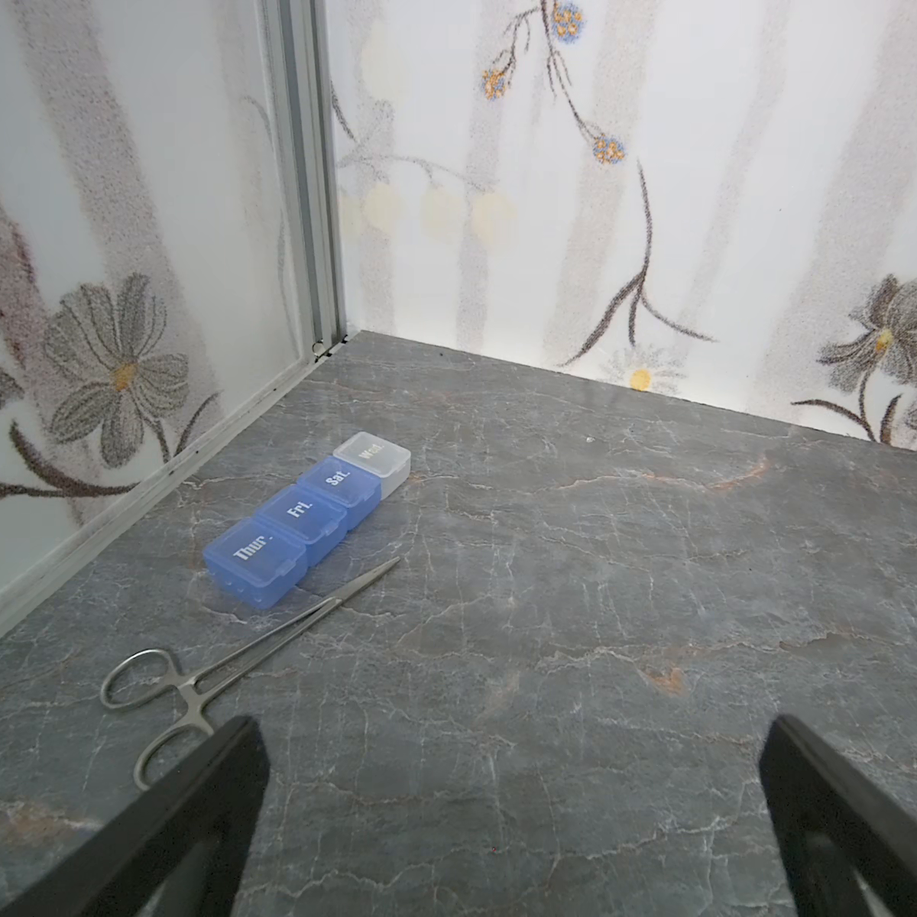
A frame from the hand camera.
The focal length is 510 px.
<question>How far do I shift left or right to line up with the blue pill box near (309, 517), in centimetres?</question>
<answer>The lateral move that lines the hand up with the blue pill box near (309, 517) is 9.9 centimetres to the left.</answer>
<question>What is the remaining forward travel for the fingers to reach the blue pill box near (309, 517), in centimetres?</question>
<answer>The approach depth from the fingertips to the blue pill box near (309, 517) is about 15.3 centimetres.</answer>
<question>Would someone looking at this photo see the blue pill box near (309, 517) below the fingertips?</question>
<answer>No.</answer>
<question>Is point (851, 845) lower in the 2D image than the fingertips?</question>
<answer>Yes.</answer>
